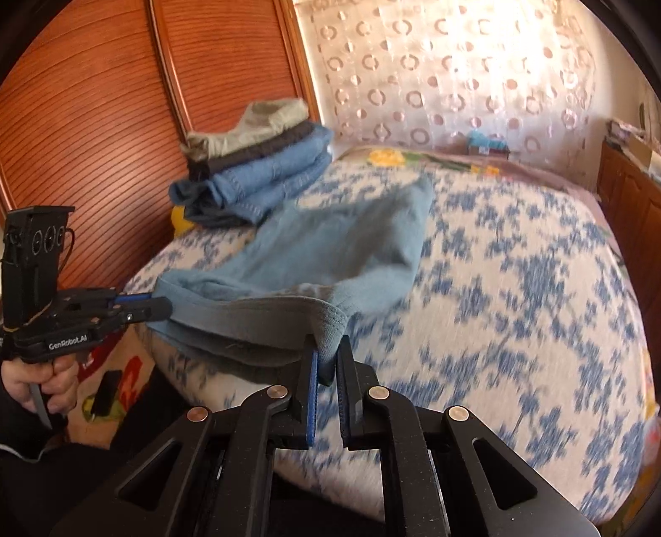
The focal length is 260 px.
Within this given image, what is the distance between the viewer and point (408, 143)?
75.54 inches

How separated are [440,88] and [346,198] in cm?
184.1

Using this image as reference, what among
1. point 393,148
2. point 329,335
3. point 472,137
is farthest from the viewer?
point 472,137

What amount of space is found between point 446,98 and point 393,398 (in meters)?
2.133

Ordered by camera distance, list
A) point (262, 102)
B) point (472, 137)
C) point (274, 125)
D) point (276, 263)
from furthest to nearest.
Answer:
1. point (472, 137)
2. point (262, 102)
3. point (274, 125)
4. point (276, 263)

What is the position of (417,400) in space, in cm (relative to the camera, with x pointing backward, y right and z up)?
(-15.0, 5.8, -8.7)

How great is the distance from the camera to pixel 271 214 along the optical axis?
1.195 ft

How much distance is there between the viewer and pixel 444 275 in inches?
9.10

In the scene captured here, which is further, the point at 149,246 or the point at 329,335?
the point at 149,246

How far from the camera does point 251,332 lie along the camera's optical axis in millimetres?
144

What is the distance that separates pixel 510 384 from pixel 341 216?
26.2cm

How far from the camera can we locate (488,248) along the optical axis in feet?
0.810

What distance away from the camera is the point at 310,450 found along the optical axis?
5.35 inches

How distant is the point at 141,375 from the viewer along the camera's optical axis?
47.2 centimetres

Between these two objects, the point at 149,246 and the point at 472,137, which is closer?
the point at 149,246

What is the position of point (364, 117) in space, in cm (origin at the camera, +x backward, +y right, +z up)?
(-195.4, 29.8, 129.9)

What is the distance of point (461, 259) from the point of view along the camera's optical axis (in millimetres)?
242

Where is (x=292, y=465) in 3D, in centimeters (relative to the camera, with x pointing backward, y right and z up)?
(-13.1, -2.4, -12.7)

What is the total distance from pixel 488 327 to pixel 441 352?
4.8 cm

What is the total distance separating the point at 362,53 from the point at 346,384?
7.563ft

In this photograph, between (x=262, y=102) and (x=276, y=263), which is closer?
(x=276, y=263)

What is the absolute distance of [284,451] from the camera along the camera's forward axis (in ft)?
0.450

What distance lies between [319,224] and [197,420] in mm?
277
